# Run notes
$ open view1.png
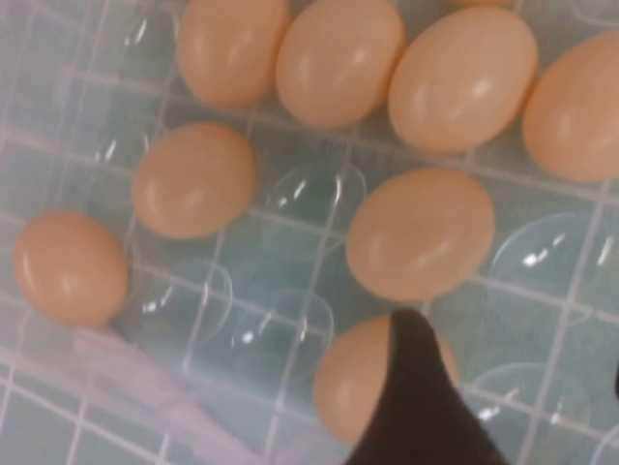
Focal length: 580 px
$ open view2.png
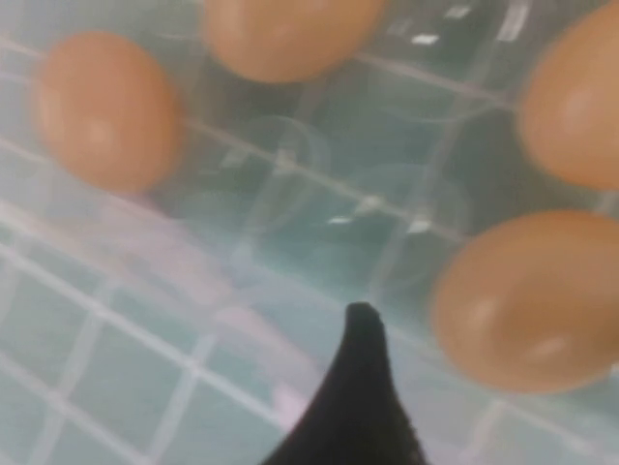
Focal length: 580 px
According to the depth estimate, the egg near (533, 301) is 130 millimeters from the camera.
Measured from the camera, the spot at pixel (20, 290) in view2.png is 249 millimeters away.
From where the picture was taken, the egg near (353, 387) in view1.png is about 197 millimeters away.
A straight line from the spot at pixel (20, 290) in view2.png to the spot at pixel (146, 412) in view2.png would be 79 millimeters long.
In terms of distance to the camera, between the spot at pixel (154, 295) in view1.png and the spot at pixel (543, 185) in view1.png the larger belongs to the spot at pixel (154, 295) in view1.png.
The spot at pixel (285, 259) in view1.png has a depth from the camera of 251 millimeters.
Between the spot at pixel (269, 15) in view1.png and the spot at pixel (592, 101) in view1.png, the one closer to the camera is the spot at pixel (592, 101) in view1.png.
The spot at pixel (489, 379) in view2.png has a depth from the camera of 138 millimeters.
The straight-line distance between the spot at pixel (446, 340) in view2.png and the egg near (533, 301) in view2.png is 24 millimeters.
